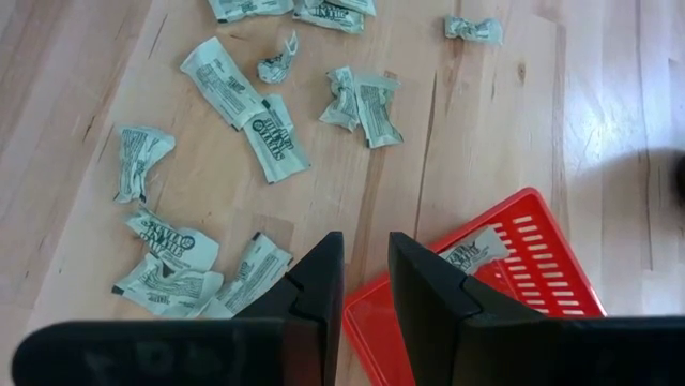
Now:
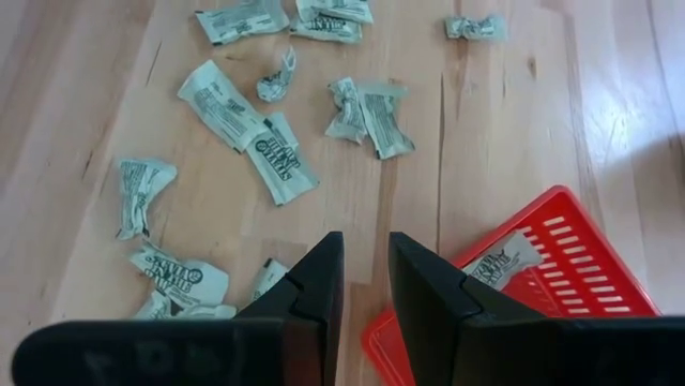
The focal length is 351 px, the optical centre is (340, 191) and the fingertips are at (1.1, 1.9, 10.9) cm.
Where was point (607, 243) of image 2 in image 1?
[566, 244]
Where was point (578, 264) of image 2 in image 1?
[539, 260]
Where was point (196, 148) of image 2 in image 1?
[195, 122]
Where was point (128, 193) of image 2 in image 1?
[128, 159]
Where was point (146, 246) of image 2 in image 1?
[142, 210]
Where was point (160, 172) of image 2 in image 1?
[159, 141]
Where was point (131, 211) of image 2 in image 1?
[129, 177]
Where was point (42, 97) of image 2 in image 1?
[45, 57]
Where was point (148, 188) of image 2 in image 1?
[147, 156]
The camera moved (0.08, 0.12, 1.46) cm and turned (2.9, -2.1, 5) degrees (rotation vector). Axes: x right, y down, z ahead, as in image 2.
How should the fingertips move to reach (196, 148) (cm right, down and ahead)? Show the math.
Match in image 1: (195, 122)
Lens distortion: small
Without the rotation = (195, 122) rotated by (-2.9, 2.1, -5) degrees = (206, 153)
Disparity in x = 206 − 196 = 10 px
Pixels from centre = 206 − 340 = -134 px
Depth = (focal length × move right − pixels from centre × move ahead) ÷ disparity = (351 × 0.08 − (-134) × 1.46) ÷ 10 = (28.08 − (-195.64)) ÷ 10 = 223.72 ÷ 10 = 22.4 cm
Right of the camera = (x − centre x) × depth ÷ focal length = (196 − 340) × 22.4 ÷ 351 = -9.2 cm
Down from the camera = (y − centre y) × depth ÷ focal length = (148 − 191) × 22.4 ÷ 351 = -2.7 cm
Offset = (right, down, depth) − fingertips = (-9.2, -2.7, 22.4) − (1.1, 1.9, 10.9) = (-10.3, -4.6, 11.5) cm
Is that point where the fingertips would close? no
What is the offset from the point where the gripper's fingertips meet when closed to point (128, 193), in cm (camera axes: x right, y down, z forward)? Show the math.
Match in image 1: (128, 159)
Lens distortion: small
Without the rotation = (128, 159) rotated by (-2.9, 2.1, -5) degrees = (144, 195)
Disparity in x = 144 − 128 = 16 px
Pixels from centre = 144 − 340 = -196 px
Depth = (focal length × move right − pixels from centre × move ahead) ÷ disparity = (351 × 0.08 − (-196) × 1.46) ÷ 16 = (28.08 − (-286.16)) ÷ 16 = 314.24 ÷ 16 = 19.6 cm
Right of the camera ≈ -12.0 cm
Down from the camera ≈ 0.1 cm
Offset = (right, down, depth) − fingertips = (-12.0, 0.1, 19.6) − (1.1, 1.9, 10.9) = (-13.1, -1.8, 8.7) cm
Is that point where the fingertips would close? no
